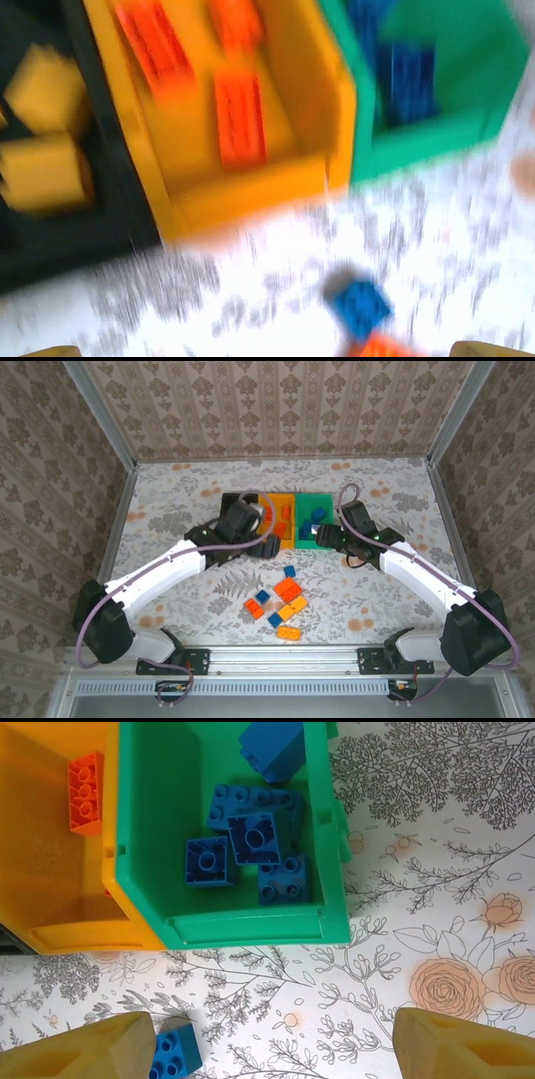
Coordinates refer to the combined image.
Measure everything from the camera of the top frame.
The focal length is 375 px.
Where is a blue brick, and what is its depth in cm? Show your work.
Pixel: (359, 304)
Opposite edges: (344, 288), (377, 327)
Span in the image = sqrt((377 - 344)^2 + (327 - 288)^2) = 51 px
Physical span ≈ 3.2 cm
Depth = focal length * physical span / span in the image = 375 * 3.2 / 51 = 23.5 cm
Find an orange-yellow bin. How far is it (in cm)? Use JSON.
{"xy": [178, 198], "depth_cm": 20.5}
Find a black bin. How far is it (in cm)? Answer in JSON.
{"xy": [111, 157], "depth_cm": 17.4}
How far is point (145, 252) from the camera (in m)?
0.21
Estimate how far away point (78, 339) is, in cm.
22.9
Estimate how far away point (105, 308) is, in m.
0.23
